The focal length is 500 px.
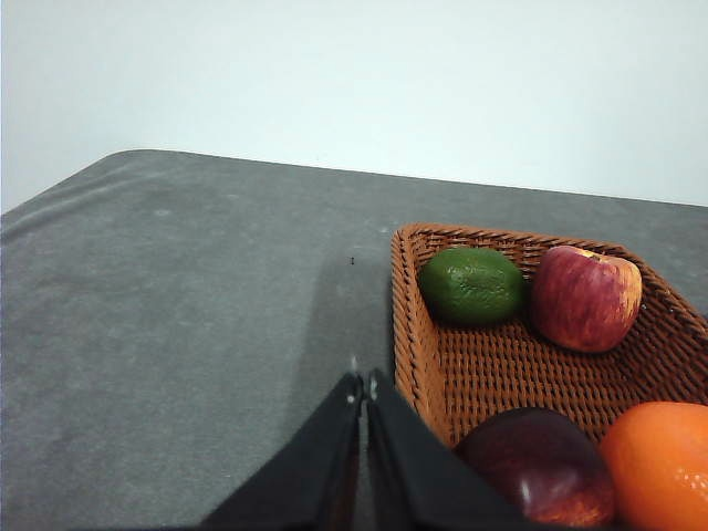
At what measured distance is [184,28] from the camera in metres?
0.650

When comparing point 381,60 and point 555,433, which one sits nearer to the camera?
point 555,433

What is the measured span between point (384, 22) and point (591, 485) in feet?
1.966

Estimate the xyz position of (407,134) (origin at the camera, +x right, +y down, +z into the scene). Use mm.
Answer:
(56, -184, 710)

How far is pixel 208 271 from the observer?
435 mm

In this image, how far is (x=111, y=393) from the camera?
0.296 m

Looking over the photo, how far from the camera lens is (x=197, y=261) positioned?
1.475ft

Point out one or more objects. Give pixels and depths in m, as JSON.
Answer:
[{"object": "basket", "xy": [415, 333], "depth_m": 0.273}, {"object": "orange", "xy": [663, 466], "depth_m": 0.209}, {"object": "red apple", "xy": [586, 297], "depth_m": 0.331}, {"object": "dark plum-coloured fruit", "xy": [537, 466], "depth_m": 0.194}, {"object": "green avocado-like fruit", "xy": [472, 285], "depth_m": 0.351}]

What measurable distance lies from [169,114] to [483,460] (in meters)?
0.659

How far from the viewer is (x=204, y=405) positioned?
295 millimetres

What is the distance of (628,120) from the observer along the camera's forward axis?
2.282ft

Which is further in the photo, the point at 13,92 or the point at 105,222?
the point at 13,92

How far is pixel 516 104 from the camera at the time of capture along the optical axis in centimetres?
68.8

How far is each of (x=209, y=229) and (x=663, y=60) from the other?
0.611 meters

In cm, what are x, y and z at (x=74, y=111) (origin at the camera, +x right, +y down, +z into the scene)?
(-40.7, -21.3, 70.1)

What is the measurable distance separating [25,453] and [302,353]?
0.162m

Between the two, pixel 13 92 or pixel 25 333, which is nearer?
pixel 25 333

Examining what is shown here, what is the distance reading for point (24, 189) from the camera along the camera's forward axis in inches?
29.68
